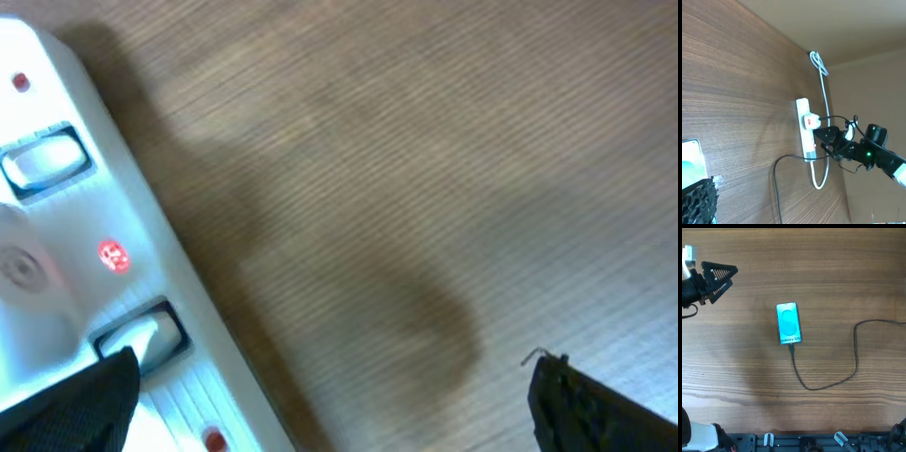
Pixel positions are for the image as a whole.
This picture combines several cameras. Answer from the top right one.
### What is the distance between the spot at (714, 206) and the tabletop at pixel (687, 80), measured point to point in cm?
30.9 centimetres

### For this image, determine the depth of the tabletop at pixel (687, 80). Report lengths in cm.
36.3 centimetres

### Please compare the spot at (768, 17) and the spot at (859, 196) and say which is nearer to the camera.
the spot at (768, 17)

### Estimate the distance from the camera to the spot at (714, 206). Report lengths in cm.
9.8 centimetres

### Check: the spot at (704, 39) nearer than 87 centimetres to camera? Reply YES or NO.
YES

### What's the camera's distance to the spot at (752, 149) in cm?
46.9 centimetres

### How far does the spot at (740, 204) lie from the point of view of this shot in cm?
41.0 centimetres

